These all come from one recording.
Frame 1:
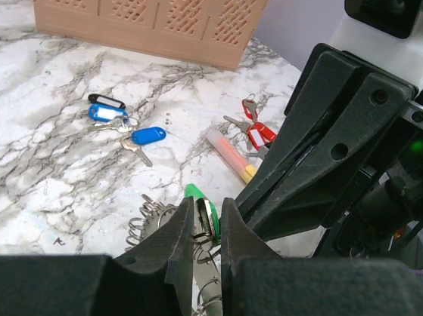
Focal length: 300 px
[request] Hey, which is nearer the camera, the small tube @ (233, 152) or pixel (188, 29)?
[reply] the small tube @ (233, 152)
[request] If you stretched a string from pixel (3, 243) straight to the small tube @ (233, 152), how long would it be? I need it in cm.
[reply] ~26.9 cm
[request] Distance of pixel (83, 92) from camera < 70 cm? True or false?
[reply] true
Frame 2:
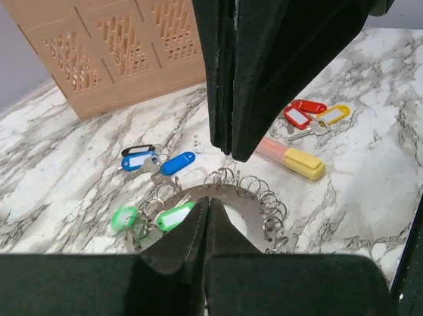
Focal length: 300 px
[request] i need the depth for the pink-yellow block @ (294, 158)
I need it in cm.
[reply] ~32.1 cm
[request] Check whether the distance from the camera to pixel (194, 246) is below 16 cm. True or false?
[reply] true
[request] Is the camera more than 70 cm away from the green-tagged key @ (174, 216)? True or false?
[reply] false
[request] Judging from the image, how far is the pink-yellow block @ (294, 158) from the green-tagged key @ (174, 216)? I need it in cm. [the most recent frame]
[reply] ~14.5 cm
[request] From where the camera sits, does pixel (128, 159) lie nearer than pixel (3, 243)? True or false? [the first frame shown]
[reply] false
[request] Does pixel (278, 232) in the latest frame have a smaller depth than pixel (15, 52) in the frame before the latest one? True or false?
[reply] true
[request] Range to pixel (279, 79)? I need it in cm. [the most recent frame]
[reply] ~11.9 cm
